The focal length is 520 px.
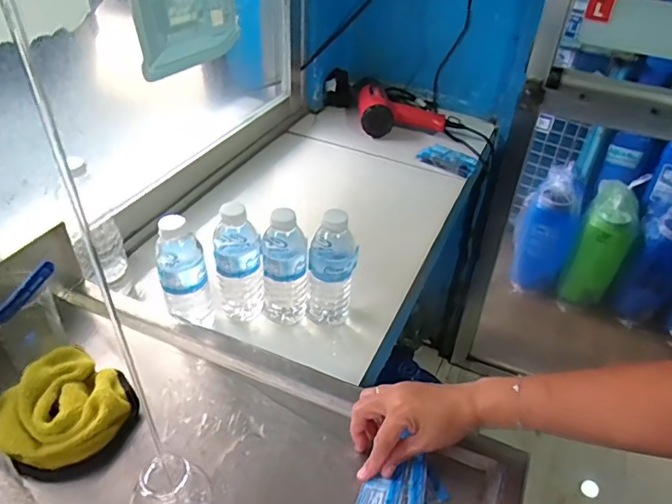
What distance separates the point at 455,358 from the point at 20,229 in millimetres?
1381

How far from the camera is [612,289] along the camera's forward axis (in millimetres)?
1978

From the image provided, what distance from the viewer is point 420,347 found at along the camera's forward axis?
1.751 meters

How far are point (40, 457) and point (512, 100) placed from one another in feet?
3.676

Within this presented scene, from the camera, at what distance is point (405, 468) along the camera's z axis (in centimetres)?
51.8

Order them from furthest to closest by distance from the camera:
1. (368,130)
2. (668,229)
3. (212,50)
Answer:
(668,229) → (368,130) → (212,50)

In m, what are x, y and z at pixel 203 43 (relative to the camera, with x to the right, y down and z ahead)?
(-0.213, -0.337, 0.853)

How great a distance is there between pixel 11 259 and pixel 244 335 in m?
0.292

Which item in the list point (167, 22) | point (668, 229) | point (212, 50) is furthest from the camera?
point (668, 229)

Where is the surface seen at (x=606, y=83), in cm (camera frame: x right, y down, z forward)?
(53.8, -33.5, 100.4)

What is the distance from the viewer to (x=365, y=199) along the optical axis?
1.127 meters

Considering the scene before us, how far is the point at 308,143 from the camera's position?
3.786 ft

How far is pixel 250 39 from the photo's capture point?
3.916ft

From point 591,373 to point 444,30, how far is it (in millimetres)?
953

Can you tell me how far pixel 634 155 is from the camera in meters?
1.959

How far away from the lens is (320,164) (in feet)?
3.800

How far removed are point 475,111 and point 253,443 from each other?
1.013 m

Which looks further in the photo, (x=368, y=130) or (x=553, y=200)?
(x=553, y=200)

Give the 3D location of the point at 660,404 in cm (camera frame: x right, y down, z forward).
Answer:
(27.4, 12.9, 42.4)

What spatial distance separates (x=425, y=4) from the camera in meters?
1.176

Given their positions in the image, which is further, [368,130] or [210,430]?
[368,130]

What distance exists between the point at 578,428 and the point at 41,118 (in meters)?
0.679
